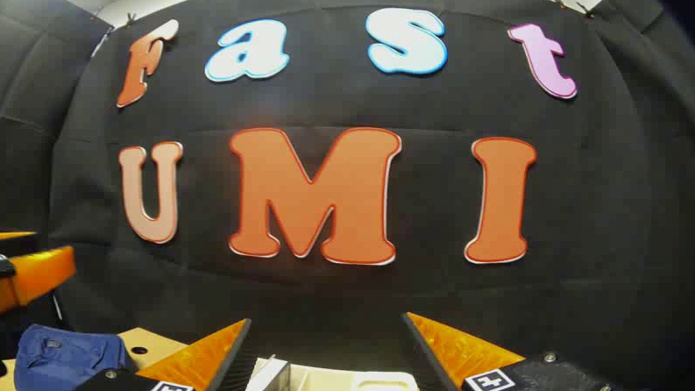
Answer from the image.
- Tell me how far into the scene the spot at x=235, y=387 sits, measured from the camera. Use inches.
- It's 3.4 inches away.
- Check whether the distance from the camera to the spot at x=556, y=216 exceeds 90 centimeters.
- no
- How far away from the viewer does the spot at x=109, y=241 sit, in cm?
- Estimated at 64.9 centimeters.
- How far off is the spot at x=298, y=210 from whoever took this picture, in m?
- Around 0.560 meters.
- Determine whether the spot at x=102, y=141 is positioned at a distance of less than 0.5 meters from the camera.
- no
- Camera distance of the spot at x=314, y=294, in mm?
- Estimated at 576 millimeters.
